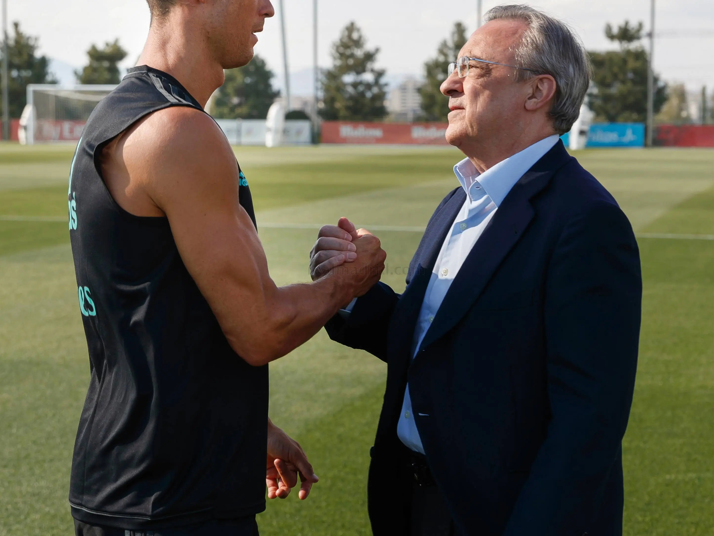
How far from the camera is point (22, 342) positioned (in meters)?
7.37

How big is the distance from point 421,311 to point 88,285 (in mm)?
874

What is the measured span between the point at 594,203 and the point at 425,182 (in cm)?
2154

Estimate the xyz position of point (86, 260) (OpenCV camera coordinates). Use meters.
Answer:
(-0.63, -0.02, 2.23)

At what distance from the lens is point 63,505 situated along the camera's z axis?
4.49 meters

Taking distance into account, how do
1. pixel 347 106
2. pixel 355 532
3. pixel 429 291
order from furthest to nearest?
pixel 347 106
pixel 355 532
pixel 429 291

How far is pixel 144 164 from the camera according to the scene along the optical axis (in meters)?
2.07

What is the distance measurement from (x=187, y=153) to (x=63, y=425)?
3893 millimetres

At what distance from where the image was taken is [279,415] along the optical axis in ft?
19.2

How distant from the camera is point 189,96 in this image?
2.29m

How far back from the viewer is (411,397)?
250cm

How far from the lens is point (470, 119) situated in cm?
264

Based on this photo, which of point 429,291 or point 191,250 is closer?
point 191,250

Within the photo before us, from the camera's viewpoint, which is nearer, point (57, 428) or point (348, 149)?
point (57, 428)

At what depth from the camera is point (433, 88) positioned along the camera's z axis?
73784 mm

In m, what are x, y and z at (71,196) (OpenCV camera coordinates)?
(-0.68, -0.17, 2.28)

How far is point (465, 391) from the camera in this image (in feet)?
7.90

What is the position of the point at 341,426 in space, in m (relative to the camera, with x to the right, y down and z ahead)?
(-0.09, 0.92, 5.60)

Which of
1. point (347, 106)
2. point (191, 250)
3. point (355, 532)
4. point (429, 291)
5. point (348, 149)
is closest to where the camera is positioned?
point (191, 250)

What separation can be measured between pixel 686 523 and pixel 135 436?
9.82ft

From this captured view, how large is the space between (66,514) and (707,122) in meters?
56.0

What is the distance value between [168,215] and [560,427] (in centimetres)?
102

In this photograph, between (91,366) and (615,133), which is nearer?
(91,366)
